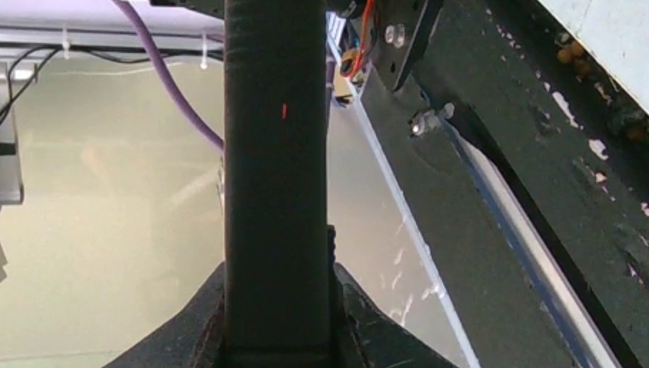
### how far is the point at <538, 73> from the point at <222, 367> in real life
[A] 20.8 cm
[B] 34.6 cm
[A]

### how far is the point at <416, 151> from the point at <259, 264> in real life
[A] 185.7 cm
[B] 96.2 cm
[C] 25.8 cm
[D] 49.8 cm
[C]

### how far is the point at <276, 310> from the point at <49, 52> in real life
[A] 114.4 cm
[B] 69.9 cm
[B]

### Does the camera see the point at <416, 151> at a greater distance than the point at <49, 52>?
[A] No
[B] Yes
[A]

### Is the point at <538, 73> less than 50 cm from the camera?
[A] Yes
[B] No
[A]

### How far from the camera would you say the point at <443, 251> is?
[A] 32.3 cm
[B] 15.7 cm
[A]

